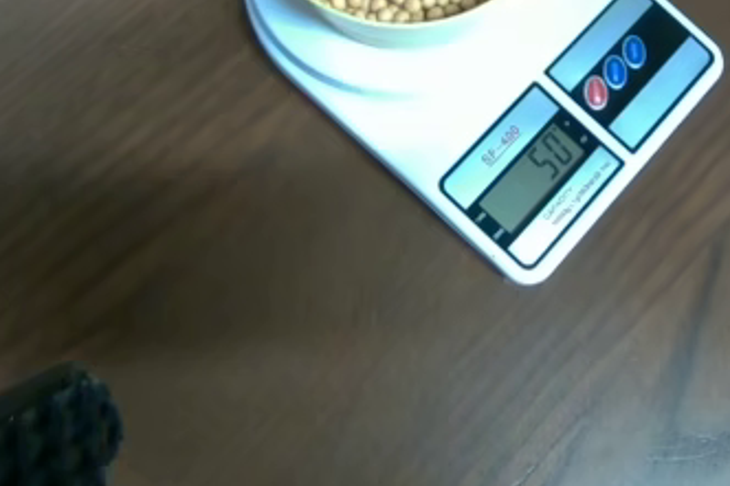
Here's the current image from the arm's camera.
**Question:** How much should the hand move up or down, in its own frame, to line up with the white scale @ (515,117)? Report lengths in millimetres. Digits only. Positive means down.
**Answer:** 52

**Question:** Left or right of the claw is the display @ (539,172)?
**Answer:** right

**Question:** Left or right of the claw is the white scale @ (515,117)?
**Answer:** right

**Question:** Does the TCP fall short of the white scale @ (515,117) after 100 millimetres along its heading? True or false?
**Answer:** true

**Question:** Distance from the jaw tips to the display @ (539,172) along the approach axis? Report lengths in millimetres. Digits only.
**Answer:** 209

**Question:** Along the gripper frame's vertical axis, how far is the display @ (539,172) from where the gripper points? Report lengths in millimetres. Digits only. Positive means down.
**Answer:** 72

